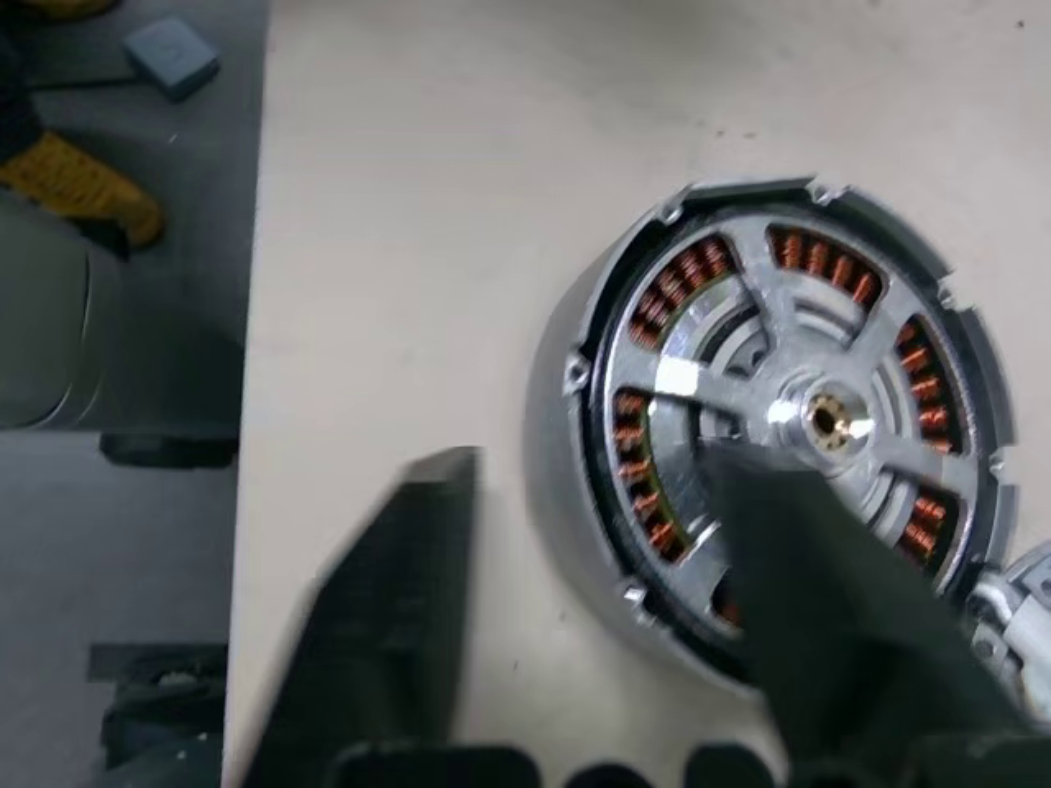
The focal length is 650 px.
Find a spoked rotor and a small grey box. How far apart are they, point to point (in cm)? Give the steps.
Spoked rotor: at (746, 386), depth: about 11.1 cm
Small grey box: at (173, 48), depth: about 81.0 cm
Offset in the image plane: about 65.9 cm
Depth offset = 81.0 - 11.1 = 69.9 cm
Straight-line distance = sqrt(offset in the image plane^2 + depth offset^2) = sqrt(65.9^2 + 69.9^2) = 96.1 cm
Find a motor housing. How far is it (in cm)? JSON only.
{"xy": [656, 540], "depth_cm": 10.5}
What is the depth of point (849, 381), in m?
0.114
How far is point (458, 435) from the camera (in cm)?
11.7
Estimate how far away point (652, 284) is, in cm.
11.3
